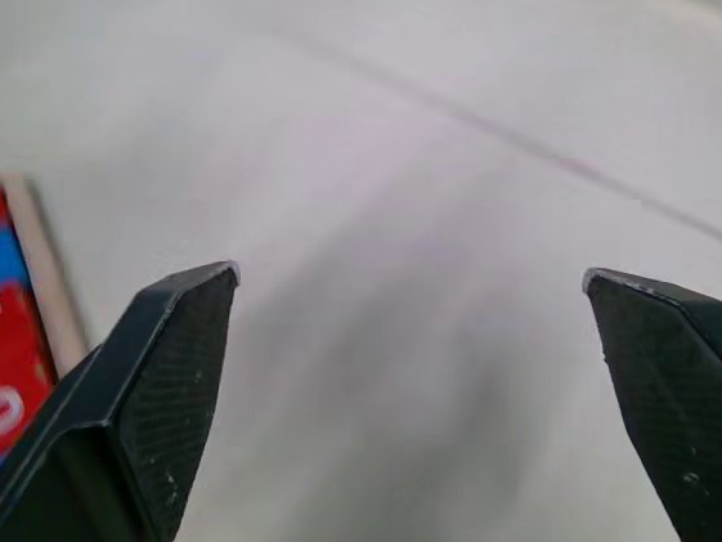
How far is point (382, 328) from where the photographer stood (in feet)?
0.569

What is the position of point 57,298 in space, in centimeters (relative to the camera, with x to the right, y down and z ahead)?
(-11.2, 1.0, 18.4)

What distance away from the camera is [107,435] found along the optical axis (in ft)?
0.184

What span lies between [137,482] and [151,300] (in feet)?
0.081

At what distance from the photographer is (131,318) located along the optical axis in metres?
0.070

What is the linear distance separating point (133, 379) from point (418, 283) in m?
0.134

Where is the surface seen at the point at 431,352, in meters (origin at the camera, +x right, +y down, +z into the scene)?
(0.023, 0.026, 0.167)

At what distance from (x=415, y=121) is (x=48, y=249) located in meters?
0.171

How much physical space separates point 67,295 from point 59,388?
0.471ft

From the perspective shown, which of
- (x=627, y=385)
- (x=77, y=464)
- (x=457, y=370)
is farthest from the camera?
(x=457, y=370)

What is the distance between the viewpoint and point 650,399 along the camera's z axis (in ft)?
0.263

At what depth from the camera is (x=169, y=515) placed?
0.069 meters

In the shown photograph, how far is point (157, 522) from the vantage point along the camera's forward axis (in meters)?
0.066

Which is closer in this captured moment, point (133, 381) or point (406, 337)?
point (133, 381)

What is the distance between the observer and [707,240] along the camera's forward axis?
0.200 m

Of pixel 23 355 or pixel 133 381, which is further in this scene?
pixel 23 355

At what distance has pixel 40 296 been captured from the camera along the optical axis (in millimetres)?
183

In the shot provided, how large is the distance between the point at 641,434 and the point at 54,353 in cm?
17.2

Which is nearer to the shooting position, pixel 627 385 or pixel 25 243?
pixel 627 385

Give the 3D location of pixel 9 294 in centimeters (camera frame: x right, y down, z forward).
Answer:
(-12.8, 0.8, 18.0)

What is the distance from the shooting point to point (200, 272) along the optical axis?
9.2 centimetres

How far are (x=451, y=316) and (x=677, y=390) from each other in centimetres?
10.3

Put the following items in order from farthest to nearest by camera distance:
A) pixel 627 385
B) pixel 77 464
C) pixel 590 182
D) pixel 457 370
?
1. pixel 590 182
2. pixel 457 370
3. pixel 627 385
4. pixel 77 464
